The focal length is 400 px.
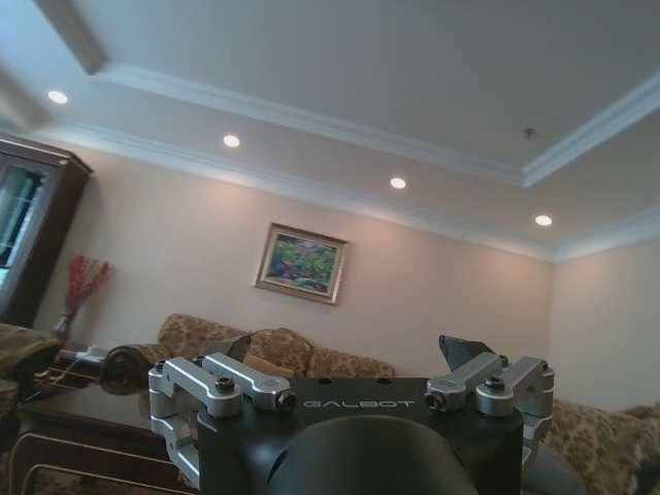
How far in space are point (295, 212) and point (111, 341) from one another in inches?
78.95

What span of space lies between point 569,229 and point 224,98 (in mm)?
3285

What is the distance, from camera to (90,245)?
12.042ft

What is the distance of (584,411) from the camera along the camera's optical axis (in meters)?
2.317

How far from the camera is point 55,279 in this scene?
3570 mm

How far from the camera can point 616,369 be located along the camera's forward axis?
308.1 cm

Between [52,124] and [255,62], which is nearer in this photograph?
[255,62]

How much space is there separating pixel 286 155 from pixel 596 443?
2.982 m

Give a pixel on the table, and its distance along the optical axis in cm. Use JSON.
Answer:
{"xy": [62, 414], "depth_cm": 146.9}

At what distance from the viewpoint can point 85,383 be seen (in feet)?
8.629

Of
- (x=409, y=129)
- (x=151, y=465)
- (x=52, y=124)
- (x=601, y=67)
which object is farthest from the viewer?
(x=52, y=124)

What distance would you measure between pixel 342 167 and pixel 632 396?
110.53 inches

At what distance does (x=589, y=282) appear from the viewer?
3639 millimetres

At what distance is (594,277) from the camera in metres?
3.580

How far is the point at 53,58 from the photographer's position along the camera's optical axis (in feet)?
9.455

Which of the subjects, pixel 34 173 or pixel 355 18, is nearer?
pixel 355 18

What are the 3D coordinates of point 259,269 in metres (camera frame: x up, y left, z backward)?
(-0.185, 0.618, -3.794)

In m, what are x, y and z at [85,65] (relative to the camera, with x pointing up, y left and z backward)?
(1.324, 1.721, -2.864)
